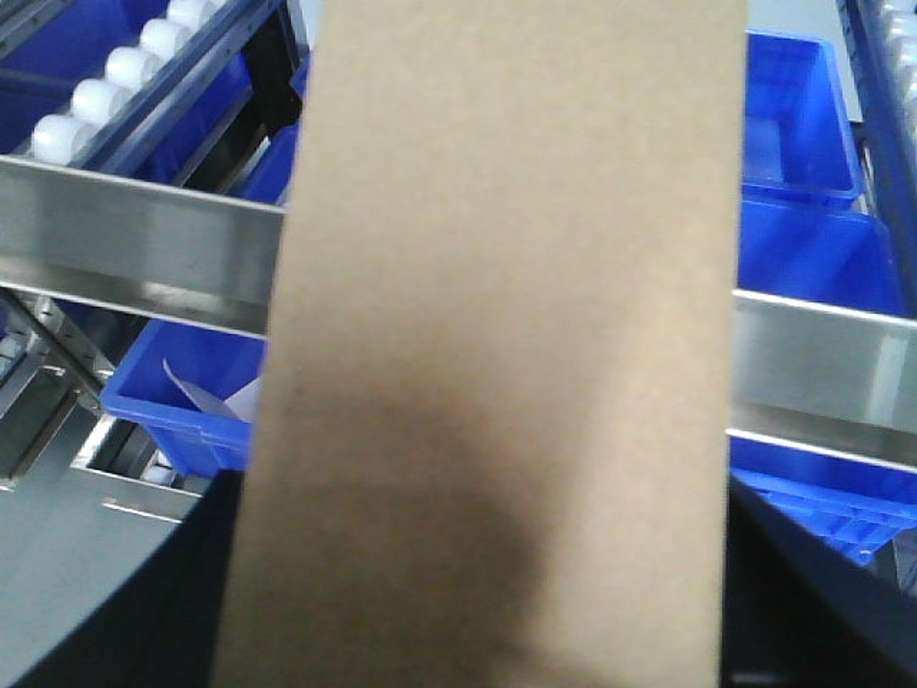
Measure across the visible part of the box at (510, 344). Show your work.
Real size ≈ 5.4 cm
Opposite edges: (269, 335), (731, 354)
Size in the image = √((731 − 269)² + (354 − 335)²) = 462 px
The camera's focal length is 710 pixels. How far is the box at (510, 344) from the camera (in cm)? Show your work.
Distance from the camera = focal length × real size / size in the image = 710 × 5.4 / 462 = 8.3 cm
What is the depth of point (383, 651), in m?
0.08
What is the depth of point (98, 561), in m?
1.02
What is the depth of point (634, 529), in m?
0.08
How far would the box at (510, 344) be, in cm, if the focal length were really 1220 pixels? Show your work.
Distance from the camera = focal length × real size / size in the image = 1220 × 5.4 / 462 = 14.3 cm
